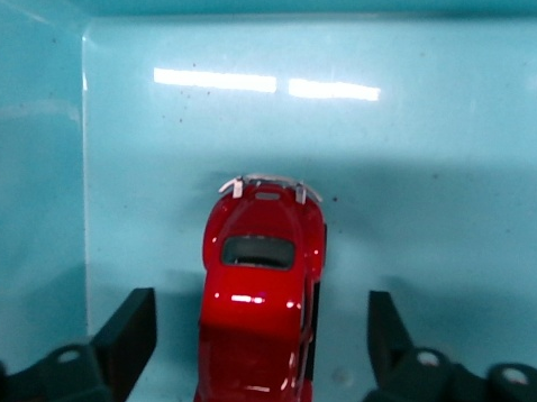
How much more must the gripper move forward for its fingers to be level with the blue box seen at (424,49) (cm)? -> 1.6 cm
What is the Euclidean distance from the gripper fingertips to the toy seen at (264,237) (cm)? -> 3.7 cm
Checking alignment with the blue box: does the arm go left or right? -> right
In the image, to point at the blue box, up or down for the end effector? -> up
